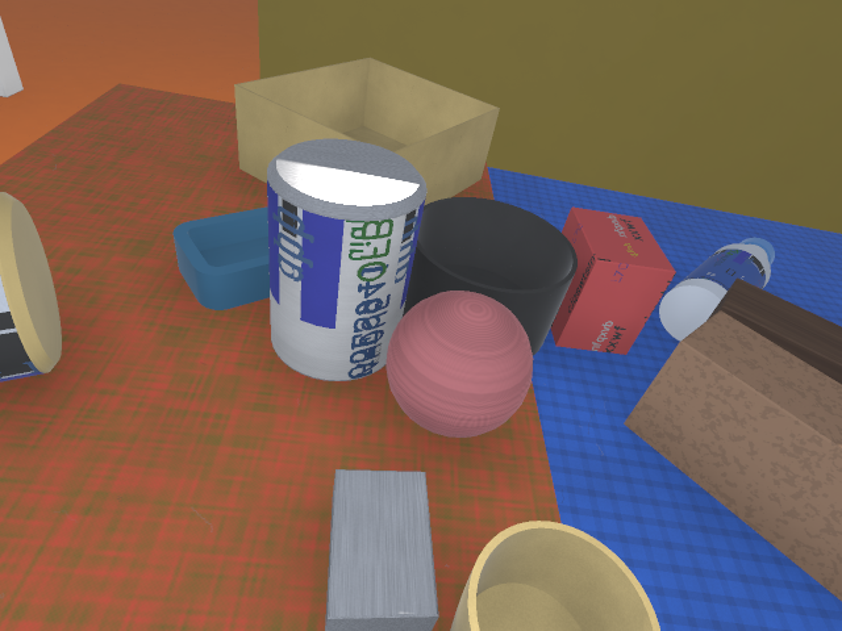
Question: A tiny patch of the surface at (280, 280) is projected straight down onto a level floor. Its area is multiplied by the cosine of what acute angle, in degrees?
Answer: 90

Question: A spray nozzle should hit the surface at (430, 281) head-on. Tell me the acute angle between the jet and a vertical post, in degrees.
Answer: 90

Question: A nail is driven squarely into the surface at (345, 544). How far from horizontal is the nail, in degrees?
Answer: 90

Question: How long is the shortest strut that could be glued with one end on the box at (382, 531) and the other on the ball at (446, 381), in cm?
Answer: 2.3

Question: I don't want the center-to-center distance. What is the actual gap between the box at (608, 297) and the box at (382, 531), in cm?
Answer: 15.2

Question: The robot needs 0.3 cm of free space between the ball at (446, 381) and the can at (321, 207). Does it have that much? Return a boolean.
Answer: true

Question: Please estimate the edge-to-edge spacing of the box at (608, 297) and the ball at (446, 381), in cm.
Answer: 6.5

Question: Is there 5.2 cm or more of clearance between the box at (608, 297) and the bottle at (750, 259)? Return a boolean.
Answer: false

